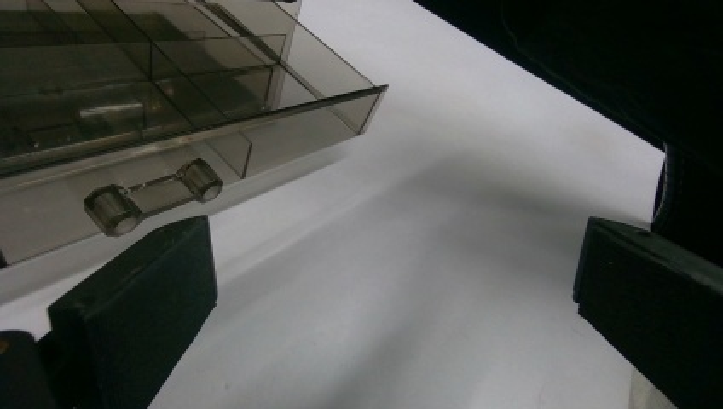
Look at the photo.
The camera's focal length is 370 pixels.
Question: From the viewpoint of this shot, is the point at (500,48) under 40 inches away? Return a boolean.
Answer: True

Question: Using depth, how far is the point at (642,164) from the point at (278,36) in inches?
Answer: 17.4 inches

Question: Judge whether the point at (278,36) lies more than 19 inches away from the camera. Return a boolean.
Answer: False

